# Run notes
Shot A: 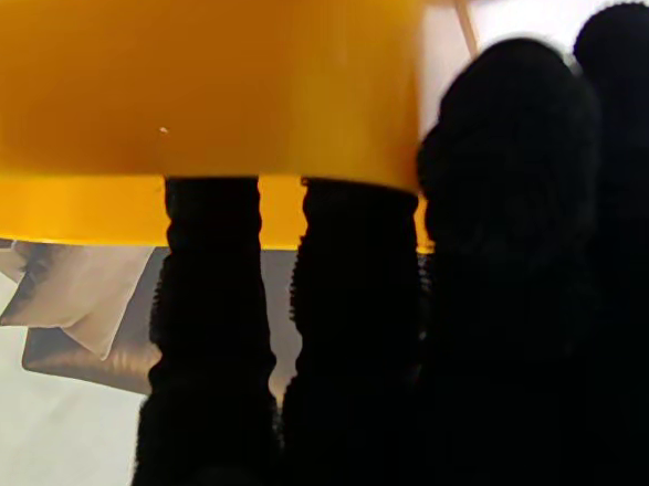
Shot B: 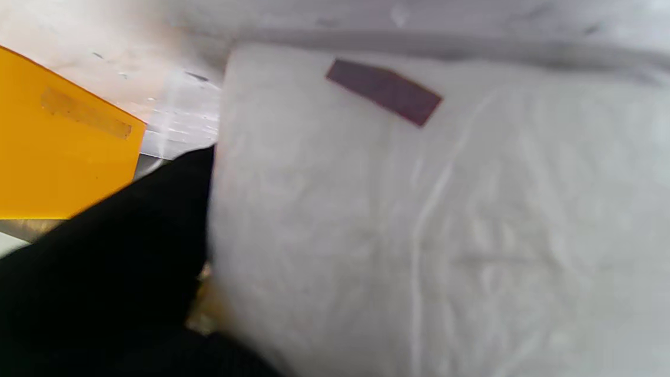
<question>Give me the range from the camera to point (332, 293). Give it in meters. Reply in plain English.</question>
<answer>In this image, the depth of point (332, 293) is roughly 0.050 m.</answer>
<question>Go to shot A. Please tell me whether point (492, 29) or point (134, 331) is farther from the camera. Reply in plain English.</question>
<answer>Between point (492, 29) and point (134, 331), the object deeper in the scene is point (134, 331).</answer>
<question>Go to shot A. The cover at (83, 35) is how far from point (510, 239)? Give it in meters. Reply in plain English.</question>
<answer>The segment joining point (510, 239) and the cover at (83, 35) has a length of 0.073 m.</answer>
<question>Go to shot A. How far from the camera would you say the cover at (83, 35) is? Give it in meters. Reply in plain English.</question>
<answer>The image puts the cover at (83, 35) at a depth of 0.095 m.</answer>
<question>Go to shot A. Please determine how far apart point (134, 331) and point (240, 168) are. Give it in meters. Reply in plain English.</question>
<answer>The distance separating point (134, 331) and point (240, 168) is roughly 0.563 m.</answer>
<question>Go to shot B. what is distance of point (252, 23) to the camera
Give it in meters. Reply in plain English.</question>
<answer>From the lens, point (252, 23) is about 0.059 m away.</answer>
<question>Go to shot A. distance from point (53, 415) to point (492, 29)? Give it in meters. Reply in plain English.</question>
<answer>The distance from point (53, 415) to point (492, 29) is 0.622 m.</answer>
